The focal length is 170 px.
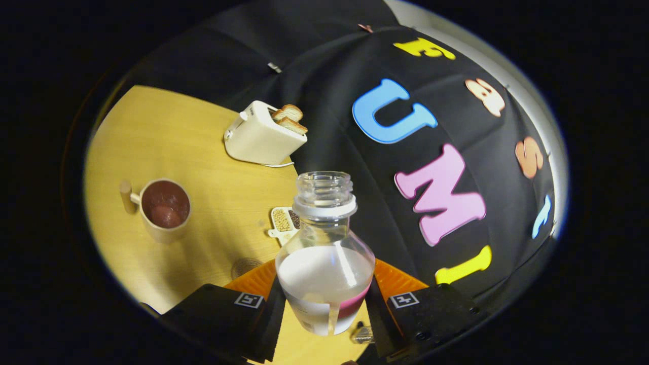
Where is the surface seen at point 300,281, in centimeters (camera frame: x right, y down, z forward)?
(-1.6, 6.1, 8.2)

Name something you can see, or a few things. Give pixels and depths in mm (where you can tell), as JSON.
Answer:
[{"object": "mug", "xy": [165, 208]}, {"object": "round wooden table", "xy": [203, 213], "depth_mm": 253}, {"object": "cream toaster", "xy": [261, 137], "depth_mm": 366}]

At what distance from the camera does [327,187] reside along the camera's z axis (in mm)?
83

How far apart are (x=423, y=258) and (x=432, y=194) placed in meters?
0.293

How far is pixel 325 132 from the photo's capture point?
68.3 centimetres

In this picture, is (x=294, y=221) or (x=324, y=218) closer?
(x=324, y=218)

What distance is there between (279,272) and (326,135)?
67.5 cm

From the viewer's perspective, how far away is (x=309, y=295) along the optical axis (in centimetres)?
7.7

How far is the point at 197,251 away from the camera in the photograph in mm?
193

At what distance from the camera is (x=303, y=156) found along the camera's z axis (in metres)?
0.721

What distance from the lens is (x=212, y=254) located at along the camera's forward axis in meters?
0.212

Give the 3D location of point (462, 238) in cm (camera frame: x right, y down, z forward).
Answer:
(52.8, 22.3, 47.0)

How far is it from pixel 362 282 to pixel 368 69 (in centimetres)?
92.3

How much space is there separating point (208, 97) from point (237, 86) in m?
0.205

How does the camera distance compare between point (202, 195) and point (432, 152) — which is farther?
point (432, 152)

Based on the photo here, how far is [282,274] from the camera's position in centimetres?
8.8

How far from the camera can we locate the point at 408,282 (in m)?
0.085
